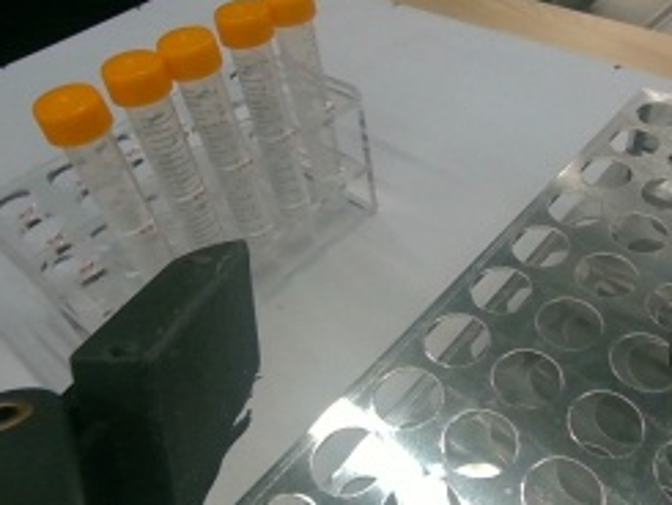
From the lens, point column 9, row 306 is about 32.3 centimetres away.
Point column 261, row 94 and point column 377, row 111 sit about 15.7 centimetres from each other.
As the crow flies, point column 648, row 281 to point column 500, row 396 is 6.2 centimetres.
Between point column 377, row 111 and point column 648, row 281, the one more in the foreground is point column 648, row 281.
Point column 500, row 396 lies at roughly 15.3 centimetres from the camera.
Between point column 267, row 53 and point column 547, row 207, the one lying at greater depth is point column 267, row 53.
Relative to the camera, point column 261, row 94 sits at a depth of 25.3 centimetres.
